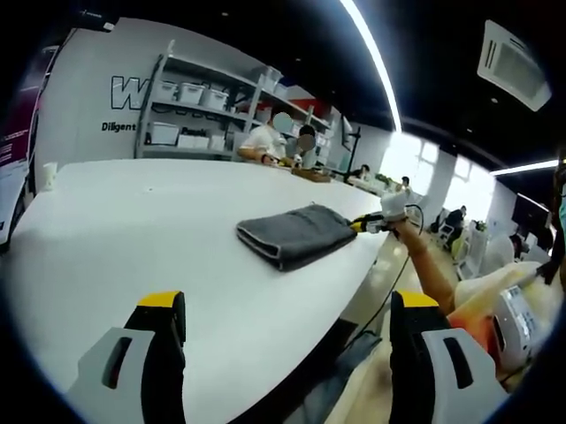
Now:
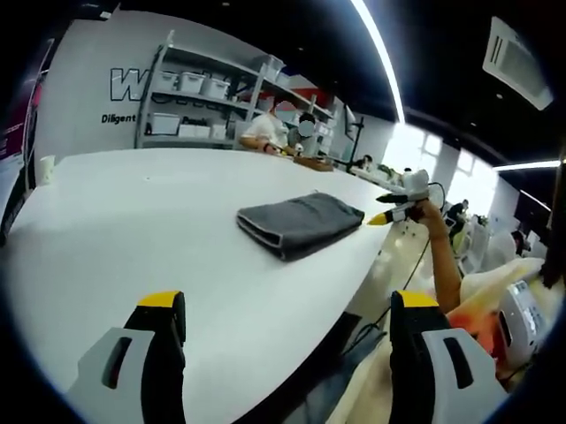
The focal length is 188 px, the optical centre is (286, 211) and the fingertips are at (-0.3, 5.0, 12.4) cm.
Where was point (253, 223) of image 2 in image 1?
[252, 236]
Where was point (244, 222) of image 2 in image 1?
[244, 234]
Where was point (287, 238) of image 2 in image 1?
[285, 250]
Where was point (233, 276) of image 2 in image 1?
[233, 285]
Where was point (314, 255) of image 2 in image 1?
[311, 265]
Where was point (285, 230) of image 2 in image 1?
[283, 242]
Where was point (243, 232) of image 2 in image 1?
[243, 244]
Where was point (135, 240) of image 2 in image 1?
[138, 249]
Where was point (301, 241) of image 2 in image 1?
[298, 252]
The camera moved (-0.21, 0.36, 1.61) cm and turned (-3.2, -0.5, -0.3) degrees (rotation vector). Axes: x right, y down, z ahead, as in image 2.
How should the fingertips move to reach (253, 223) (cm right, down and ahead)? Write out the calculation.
In image 1: (252, 236)
Lens distortion: small
Corrected for the turn = (252, 236) rotated by (3.2, 0.5, 0.3) degrees = (254, 225)
Shift in y = 225 - 223 = 2 px, too small to triangulate
Estimated depth ≈ 34.5 cm
Right of the camera = (x - centre x) * depth / focal length = (253 - 286) * 34.5 / 188 = -6.1 cm
Down from the camera = (y - centre y) * depth / focal length = (223 - 211) * 34.5 / 188 = 2.2 cm
From the fingertips = (right, down, depth) - fingertips = (-6.1, 2.2, 34.5) - (-0.3, 5.0, 12.4) = (-5.8, -2.8, 22.1) cm
Between the fingers? no
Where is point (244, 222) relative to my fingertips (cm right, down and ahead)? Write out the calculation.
In image 1: (244, 234)
Lens distortion: small
Corrected for the turn = (244, 234) rotated by (3.2, 0.5, 0.3) degrees = (246, 223)
Shift in x = 246 - 244 = 2 px, too small to triangulate
Estimated depth ≈ 36.5 cm
Right of the camera = (x - centre x) * depth / focal length = (244 - 286) * 36.5 / 188 = -8.2 cm
Down from the camera = (y - centre y) * depth / focal length = (222 - 211) * 36.5 / 188 = 2.1 cm
From the fingertips = (right, down, depth) - fingertips = (-8.2, 2.1, 36.5) - (-0.3, 5.0, 12.4) = (-7.9, -2.9, 24.1) cm
Between the fingers? no
